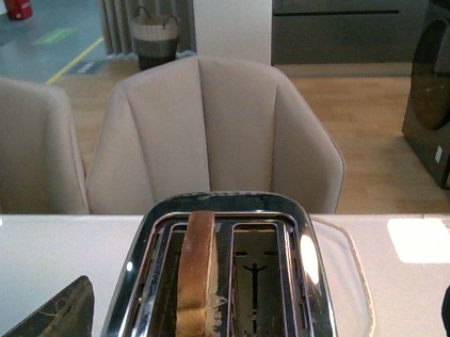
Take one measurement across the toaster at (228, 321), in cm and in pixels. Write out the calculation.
Physical size ≈ 15.3 cm
Edges: (106, 321), (334, 321)
Size in the image = 334 − 106 = 228 px
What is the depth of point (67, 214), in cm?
72.8
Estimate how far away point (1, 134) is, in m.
0.820
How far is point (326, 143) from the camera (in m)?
0.836
